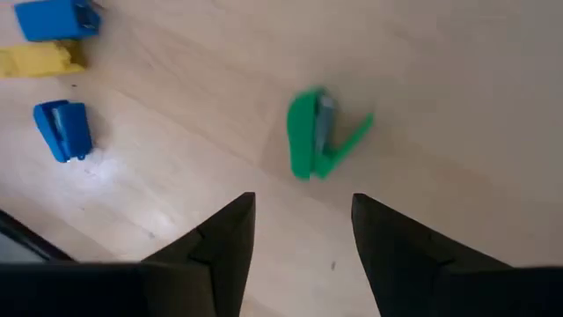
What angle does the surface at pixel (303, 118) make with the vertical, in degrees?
81
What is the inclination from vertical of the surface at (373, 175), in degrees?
90
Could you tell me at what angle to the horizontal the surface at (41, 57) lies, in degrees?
24
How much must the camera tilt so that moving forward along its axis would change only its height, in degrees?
31
